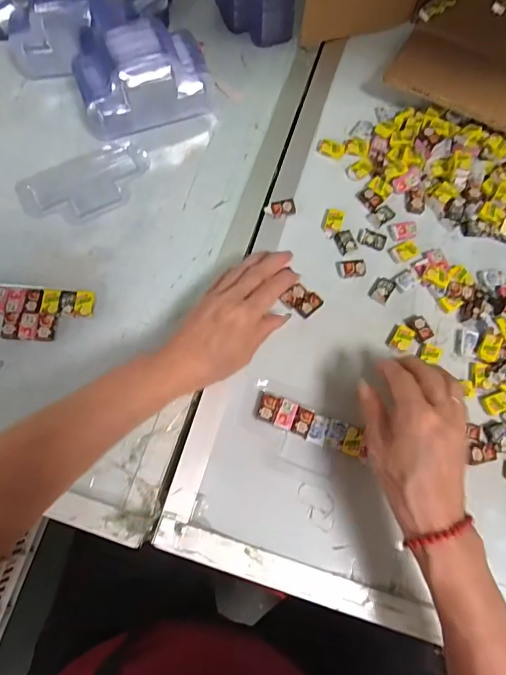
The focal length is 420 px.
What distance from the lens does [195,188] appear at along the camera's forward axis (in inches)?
18.41

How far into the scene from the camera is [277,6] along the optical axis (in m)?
0.499

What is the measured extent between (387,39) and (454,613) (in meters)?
0.618

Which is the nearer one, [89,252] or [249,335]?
[249,335]

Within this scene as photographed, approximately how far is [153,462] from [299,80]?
0.472 metres

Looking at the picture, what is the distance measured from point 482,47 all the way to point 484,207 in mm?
243

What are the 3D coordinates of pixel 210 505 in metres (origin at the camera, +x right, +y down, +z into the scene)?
(-0.037, 0.149, 0.373)

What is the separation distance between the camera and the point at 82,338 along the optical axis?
41.0 cm

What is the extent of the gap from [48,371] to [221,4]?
501 millimetres

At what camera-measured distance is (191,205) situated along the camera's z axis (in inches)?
18.17

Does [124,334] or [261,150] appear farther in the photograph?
[261,150]

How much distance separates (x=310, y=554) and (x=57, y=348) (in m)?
0.300

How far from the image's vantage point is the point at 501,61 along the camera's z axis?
0.526 metres

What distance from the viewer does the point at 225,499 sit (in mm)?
375

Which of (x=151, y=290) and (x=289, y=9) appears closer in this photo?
(x=151, y=290)

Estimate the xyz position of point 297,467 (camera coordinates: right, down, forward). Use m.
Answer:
(0.041, 0.118, 0.382)

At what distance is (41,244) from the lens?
440 millimetres

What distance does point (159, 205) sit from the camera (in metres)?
0.459

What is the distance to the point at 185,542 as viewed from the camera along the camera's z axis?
1.189ft

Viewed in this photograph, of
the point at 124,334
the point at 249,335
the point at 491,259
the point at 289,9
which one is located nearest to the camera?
the point at 249,335

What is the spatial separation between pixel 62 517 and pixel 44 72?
48.0 centimetres

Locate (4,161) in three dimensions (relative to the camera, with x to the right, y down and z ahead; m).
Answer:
(-0.276, -0.195, 0.465)

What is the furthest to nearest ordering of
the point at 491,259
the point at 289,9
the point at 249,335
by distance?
the point at 289,9, the point at 491,259, the point at 249,335
